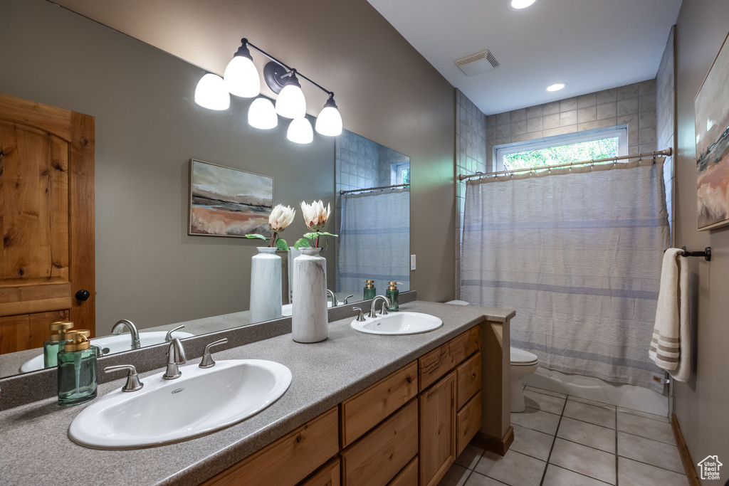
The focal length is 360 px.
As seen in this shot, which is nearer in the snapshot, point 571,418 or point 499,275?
point 571,418

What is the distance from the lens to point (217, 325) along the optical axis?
1257 millimetres

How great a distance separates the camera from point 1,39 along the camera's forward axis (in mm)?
830

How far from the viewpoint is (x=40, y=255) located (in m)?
0.88

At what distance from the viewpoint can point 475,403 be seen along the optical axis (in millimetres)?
1875

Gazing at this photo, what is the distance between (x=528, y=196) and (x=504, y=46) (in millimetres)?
1122

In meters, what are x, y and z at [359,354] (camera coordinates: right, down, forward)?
(-0.02, 0.38, 1.21)

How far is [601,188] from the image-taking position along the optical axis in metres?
2.57

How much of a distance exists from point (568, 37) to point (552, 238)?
137 centimetres

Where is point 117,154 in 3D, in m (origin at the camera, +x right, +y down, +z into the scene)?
(-0.70, -0.25, 1.00)

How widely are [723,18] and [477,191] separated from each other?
190 centimetres

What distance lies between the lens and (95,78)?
973mm

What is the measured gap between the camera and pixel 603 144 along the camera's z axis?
3.12 metres

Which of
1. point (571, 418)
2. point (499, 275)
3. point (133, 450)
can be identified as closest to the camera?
point (133, 450)

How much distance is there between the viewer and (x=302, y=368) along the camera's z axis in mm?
1057

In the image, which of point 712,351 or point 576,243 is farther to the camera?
point 576,243

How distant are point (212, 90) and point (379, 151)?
1.11 meters

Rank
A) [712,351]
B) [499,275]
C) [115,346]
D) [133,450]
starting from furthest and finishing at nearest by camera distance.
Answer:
[499,275] > [712,351] > [115,346] > [133,450]

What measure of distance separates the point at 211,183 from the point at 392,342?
0.88 meters

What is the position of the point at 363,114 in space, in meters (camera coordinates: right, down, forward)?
(-0.01, -0.74, 2.05)

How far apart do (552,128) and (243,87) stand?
115 inches

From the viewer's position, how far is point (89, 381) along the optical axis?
0.83m
